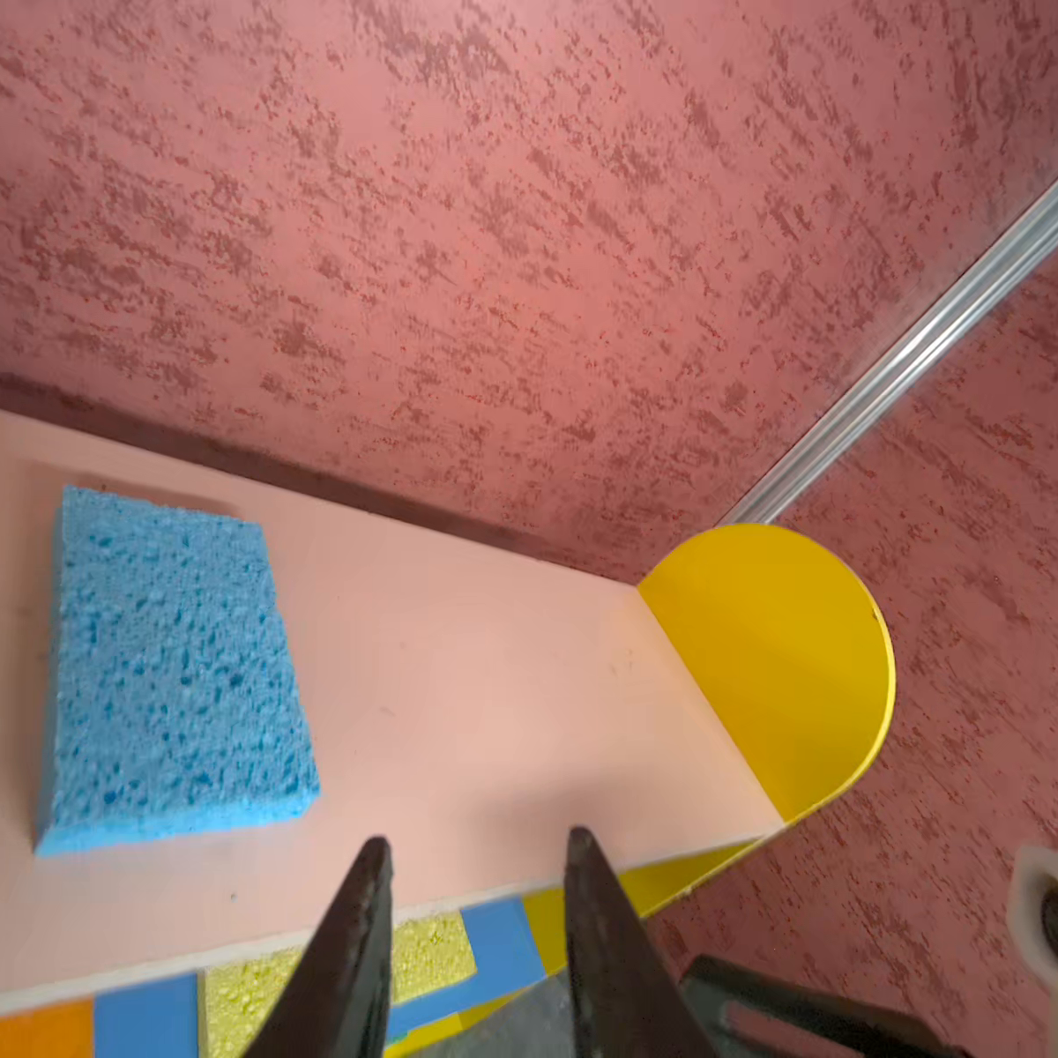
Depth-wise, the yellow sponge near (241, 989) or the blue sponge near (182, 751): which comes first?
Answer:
the blue sponge
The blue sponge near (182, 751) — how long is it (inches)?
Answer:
4.6 in
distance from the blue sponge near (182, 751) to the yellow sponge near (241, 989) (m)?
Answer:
0.294 m
